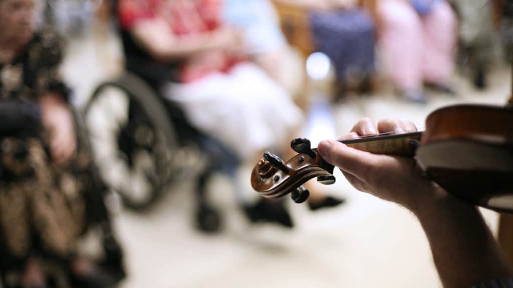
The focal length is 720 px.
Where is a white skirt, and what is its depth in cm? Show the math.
Position in the image: (239, 108)
Opposite edges: (164, 88), (299, 126)
Apparent span = √((299 − 164)² + (126 − 88)²) = 140 px
Actual span ≈ 57.4 cm
Distance from the camera = focal length × actual span ÷ apparent span = 720 × 57.4 ÷ 140 = 295.2 cm
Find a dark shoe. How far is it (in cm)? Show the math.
Position in the image: (269, 213)
Opposite edges: (242, 208), (290, 217)
Apparent span = √((290 − 242)² + (217 − 208)²) = 49 px
Actual span ≈ 19.5 cm
Distance from the camera = focal length × actual span ÷ apparent span = 720 × 19.5 ÷ 49 = 286.5 cm
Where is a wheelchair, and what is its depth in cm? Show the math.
Position in the image: (151, 145)
Opposite edges: (97, 87), (220, 224)
Apparent span = √((220 − 97)² + (224 − 87)²) = 184 px
Actual span ≈ 78.6 cm
Distance from the camera = focal length × actual span ÷ apparent span = 720 × 78.6 ÷ 184 = 307.6 cm
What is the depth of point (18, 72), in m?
2.478
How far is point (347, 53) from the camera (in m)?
4.044
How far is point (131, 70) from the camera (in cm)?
305.9
